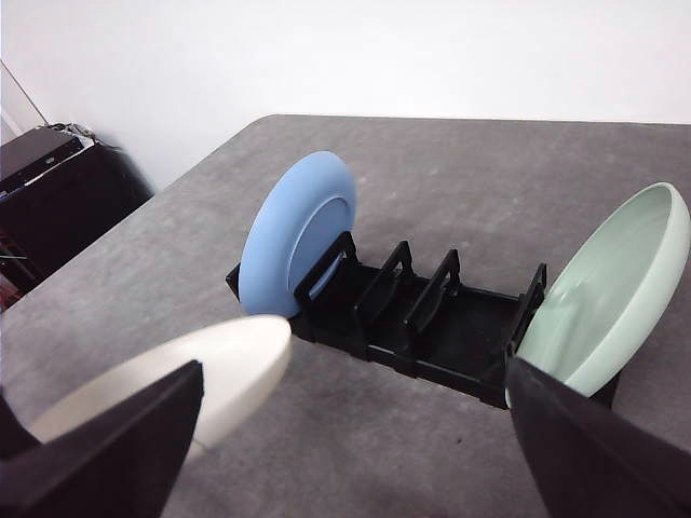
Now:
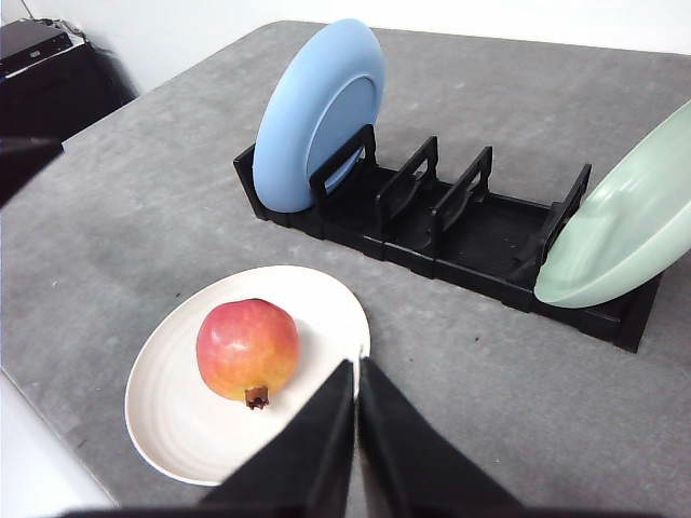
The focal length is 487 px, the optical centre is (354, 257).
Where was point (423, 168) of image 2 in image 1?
[400, 267]
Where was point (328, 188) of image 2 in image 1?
[313, 295]
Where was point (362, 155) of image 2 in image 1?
[344, 257]
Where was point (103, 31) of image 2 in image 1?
[111, 131]
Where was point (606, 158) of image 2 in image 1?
[570, 238]
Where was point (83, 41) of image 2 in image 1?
[93, 142]
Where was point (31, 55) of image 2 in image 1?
[47, 162]
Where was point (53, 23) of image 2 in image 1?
[65, 127]
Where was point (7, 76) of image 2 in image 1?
[25, 183]
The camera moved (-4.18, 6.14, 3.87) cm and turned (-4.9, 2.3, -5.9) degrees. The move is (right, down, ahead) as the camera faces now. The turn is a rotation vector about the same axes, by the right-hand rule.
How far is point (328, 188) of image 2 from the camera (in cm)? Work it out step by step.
Match in image 1: (313, 295)
Lens distortion: small
With the camera's turn undone = (313, 295) rotated by (4.9, -2.3, 5.9) degrees = (292, 248)
Shift in y = 248 - 188 = 60 px
Pixels from centre = 248 - 257 = -9 px
Depth = (focal length * move down - pixels from centre * move ahead) / shift = (487 * 6.14 - (-9) * 3.87) / 60 = (2990.18 - (-34.83)) / 60 = 3025.01 / 60 = 50.4 cm
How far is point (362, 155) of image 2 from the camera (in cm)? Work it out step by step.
Match in image 1: (344, 257)
Lens distortion: small
With the camera's turn undone = (344, 257) rotated by (4.9, -2.3, 5.9) degrees = (327, 213)
Shift in y = 213 - 155 = 58 px
Pixels from centre = 213 - 257 = -44 px
Depth = (focal length * move down - pixels from centre * move ahead) / shift = (487 * 6.14 - (-44) * 3.87) / 58 = (2990.18 - (-170.28)) / 58 = 3160.46 / 58 = 54.5 cm
